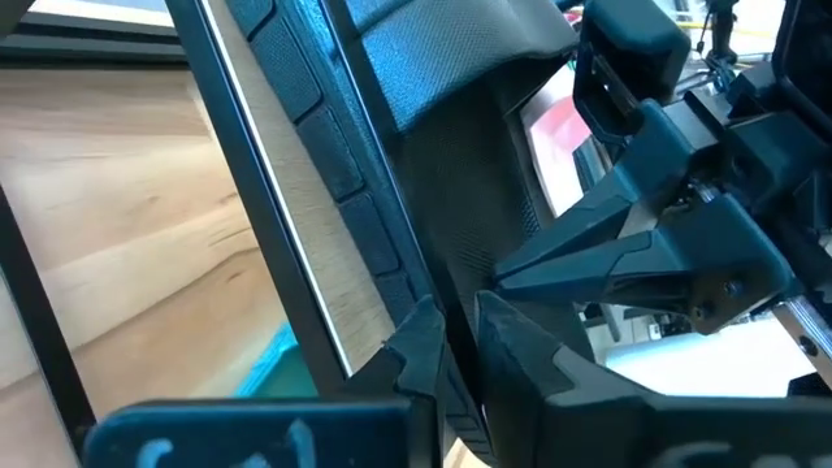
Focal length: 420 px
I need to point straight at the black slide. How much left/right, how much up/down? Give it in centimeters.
1.5 cm left and 4.8 cm up.
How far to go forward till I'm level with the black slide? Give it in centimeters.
Roughly 3.7 cm.
